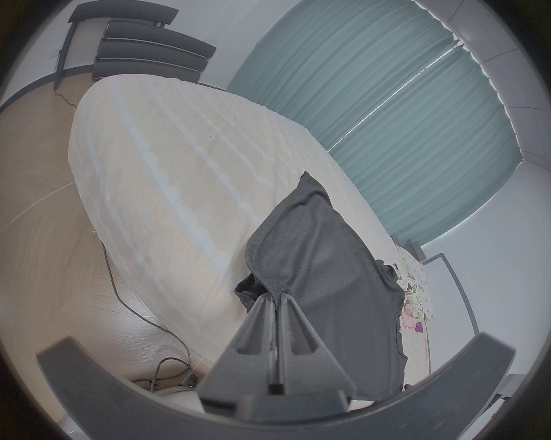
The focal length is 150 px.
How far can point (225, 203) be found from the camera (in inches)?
7.07

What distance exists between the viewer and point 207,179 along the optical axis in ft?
0.59

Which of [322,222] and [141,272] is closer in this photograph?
[141,272]

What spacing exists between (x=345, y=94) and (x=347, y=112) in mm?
208

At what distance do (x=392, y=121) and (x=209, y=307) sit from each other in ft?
6.31

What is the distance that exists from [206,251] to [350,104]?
1.86m

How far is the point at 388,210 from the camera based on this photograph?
4.964ft

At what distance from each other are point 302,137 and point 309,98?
41.48 inches

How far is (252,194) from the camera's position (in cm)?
22.2

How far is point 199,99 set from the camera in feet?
0.93

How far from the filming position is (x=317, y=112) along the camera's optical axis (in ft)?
4.60

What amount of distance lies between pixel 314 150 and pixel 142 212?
0.87 m

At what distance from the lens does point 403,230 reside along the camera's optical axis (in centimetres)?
153.3

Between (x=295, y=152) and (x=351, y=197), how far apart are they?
45.4cm

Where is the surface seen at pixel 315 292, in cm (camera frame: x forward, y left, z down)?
(18.0, -5.4, 9.5)

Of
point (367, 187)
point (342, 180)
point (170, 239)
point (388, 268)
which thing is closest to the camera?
point (170, 239)

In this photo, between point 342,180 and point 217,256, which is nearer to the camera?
point 217,256

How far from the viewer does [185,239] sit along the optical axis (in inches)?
5.10

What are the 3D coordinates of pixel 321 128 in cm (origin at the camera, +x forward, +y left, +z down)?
(146.6, -52.5, -102.5)

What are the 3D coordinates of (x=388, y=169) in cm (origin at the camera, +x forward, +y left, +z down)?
(132.6, -123.2, -54.9)

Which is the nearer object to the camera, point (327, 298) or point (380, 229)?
point (327, 298)

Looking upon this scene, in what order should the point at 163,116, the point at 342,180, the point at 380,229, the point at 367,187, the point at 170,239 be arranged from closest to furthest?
1. the point at 170,239
2. the point at 163,116
3. the point at 342,180
4. the point at 380,229
5. the point at 367,187

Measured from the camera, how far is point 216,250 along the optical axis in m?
0.14
